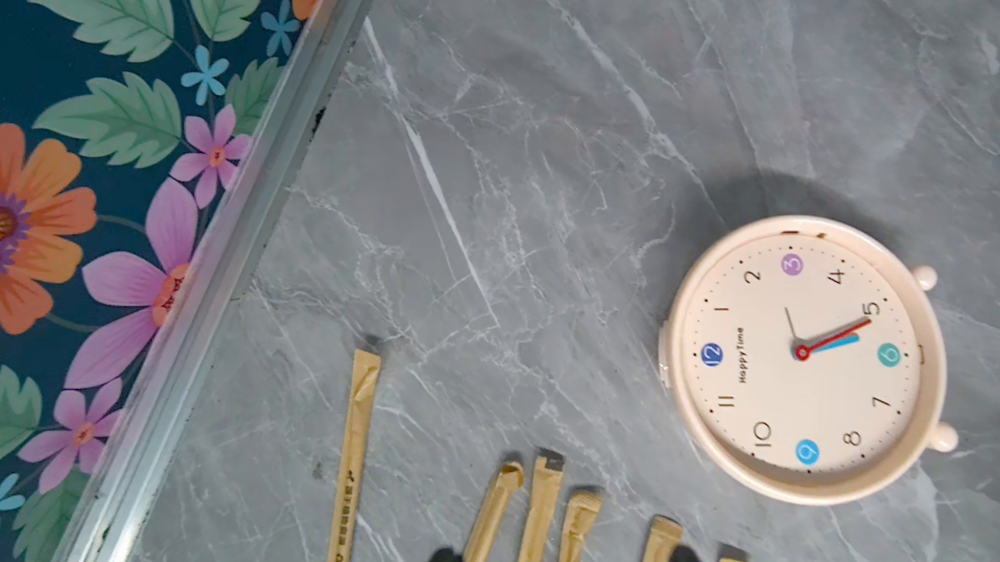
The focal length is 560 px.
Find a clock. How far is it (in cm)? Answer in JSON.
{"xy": [800, 339], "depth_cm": 26.7}
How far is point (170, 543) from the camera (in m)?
0.29
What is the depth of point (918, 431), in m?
0.25
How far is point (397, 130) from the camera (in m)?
0.34
